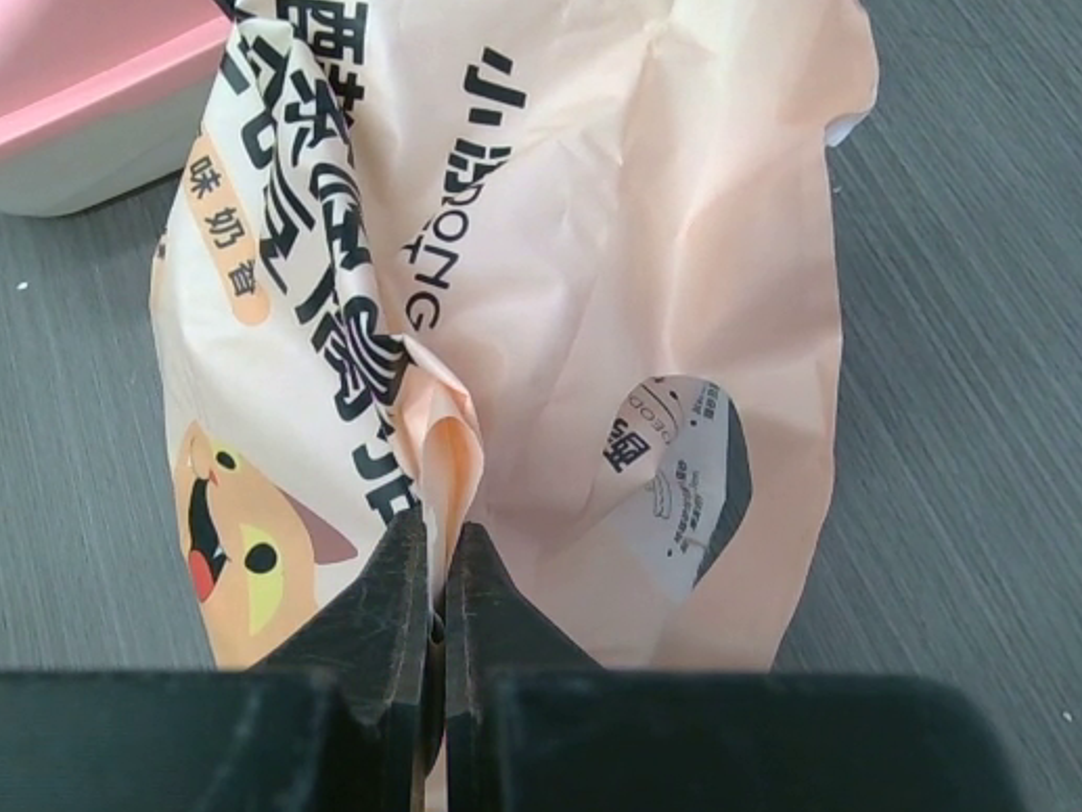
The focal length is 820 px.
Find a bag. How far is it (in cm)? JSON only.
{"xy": [501, 224], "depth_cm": 15.4}
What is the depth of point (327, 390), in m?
0.164
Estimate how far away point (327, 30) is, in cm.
16.3
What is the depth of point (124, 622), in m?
0.332
